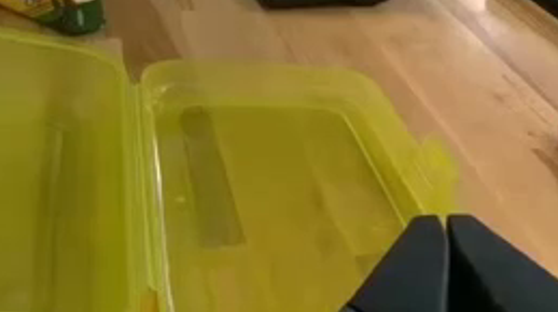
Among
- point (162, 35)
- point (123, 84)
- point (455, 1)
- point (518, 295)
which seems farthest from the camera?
point (455, 1)

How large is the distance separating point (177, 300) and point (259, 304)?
0.033 m

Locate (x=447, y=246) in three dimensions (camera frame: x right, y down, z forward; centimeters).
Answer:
(2.2, 1.2, 9.1)

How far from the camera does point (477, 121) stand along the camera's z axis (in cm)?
42.9

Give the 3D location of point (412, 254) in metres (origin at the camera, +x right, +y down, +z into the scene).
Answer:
(0.017, 0.013, 0.089)

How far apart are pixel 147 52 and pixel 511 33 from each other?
290mm

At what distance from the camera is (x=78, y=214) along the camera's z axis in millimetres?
339

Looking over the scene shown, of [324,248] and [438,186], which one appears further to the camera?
[438,186]

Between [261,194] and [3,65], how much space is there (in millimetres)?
162

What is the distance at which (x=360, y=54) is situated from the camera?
50.4 centimetres

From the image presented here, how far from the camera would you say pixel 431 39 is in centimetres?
53.4

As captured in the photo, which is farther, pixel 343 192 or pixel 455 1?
pixel 455 1

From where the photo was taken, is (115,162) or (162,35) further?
(162,35)

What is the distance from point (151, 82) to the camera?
42.1 centimetres

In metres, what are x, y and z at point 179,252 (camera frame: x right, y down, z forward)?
(-0.042, 0.042, 0.319)

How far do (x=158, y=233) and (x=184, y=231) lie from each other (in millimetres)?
12

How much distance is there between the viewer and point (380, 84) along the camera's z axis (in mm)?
466

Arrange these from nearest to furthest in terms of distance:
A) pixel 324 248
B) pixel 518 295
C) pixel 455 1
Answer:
1. pixel 518 295
2. pixel 324 248
3. pixel 455 1

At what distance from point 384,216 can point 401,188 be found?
0.026 meters

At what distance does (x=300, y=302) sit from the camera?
29.6 cm

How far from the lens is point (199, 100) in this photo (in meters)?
0.430

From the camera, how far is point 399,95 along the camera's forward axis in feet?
1.485

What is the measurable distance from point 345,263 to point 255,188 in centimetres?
6.9
